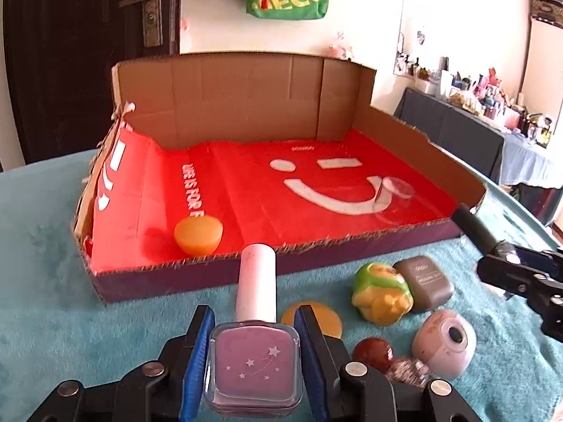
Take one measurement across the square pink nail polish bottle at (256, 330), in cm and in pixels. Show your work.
Physical size: about 3.1 cm
Edge pixels: (212, 330), (296, 330)
Apparent size = 296 - 212 = 84 px
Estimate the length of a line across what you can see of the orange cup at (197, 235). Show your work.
Physical size: about 3.7 cm
Edge pixels: (173, 235), (221, 235)
Apparent size = 221 - 173 = 48 px
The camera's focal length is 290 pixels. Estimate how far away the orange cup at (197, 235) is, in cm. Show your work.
Distance from the camera = focal length * physical size / apparent size = 290 * 3.7 / 48 = 22.4 cm
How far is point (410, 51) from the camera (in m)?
1.075
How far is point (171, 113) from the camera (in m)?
0.345
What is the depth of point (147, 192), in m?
0.266
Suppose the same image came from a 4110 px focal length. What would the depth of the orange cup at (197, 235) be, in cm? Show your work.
Distance from the camera = focal length * physical size / apparent size = 4110 * 3.7 / 48 = 316.8 cm
